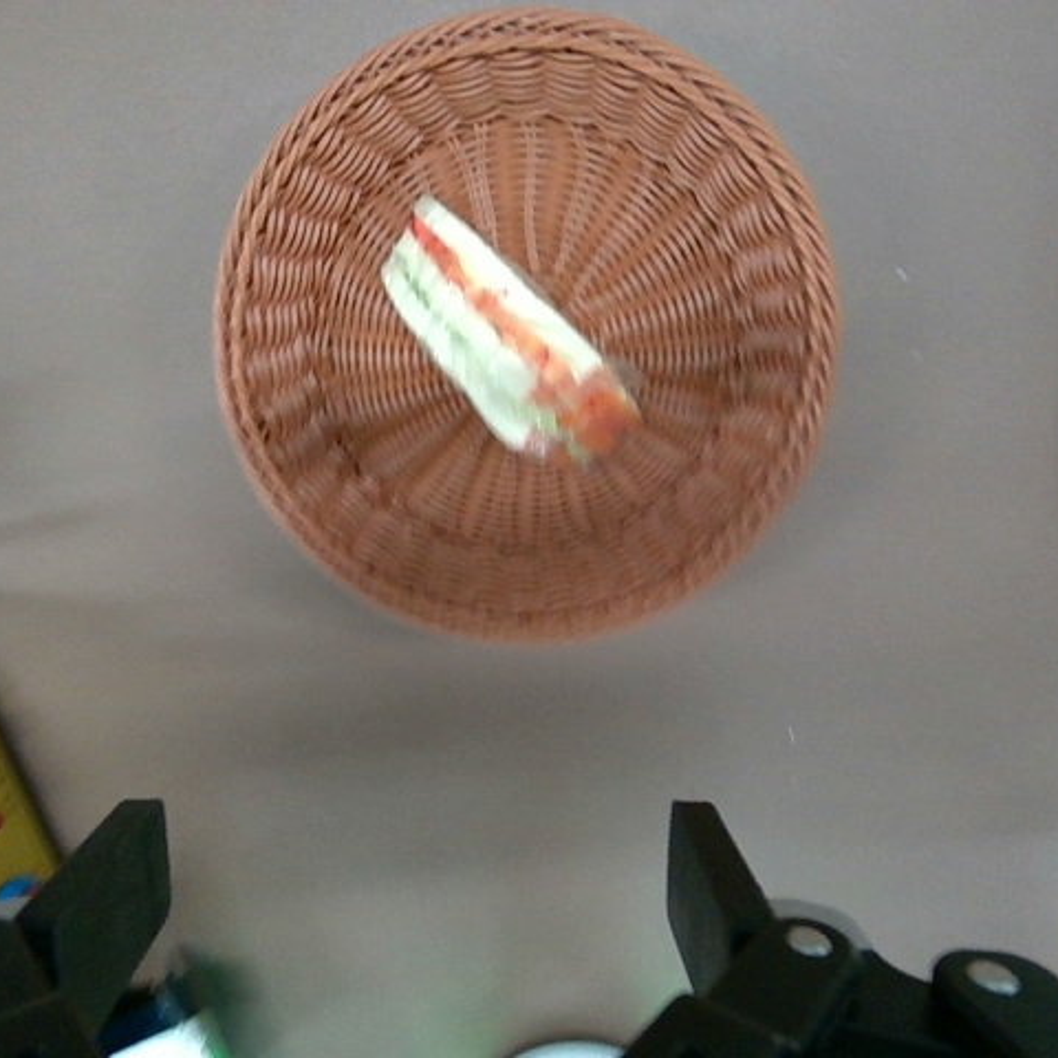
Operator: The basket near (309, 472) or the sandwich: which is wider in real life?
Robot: basket
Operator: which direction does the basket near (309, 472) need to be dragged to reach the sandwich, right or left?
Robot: right
